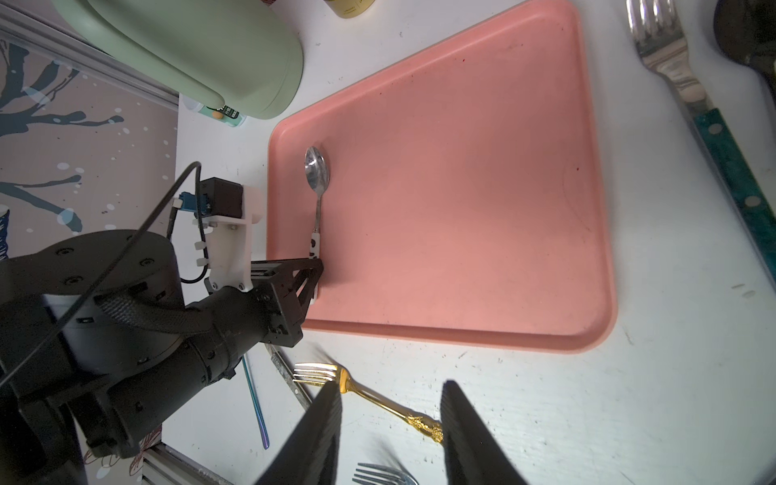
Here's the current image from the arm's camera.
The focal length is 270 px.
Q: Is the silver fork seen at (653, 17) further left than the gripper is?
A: Nope.
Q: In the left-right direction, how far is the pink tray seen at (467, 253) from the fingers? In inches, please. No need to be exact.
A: Right: 3 in.
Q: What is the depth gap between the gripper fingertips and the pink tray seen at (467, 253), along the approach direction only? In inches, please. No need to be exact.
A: About 6 in.
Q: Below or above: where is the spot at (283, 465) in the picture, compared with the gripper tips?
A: Below.
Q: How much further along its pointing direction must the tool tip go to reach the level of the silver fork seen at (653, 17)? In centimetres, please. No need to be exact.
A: About 18 cm.
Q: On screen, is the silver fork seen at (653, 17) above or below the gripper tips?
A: Above.
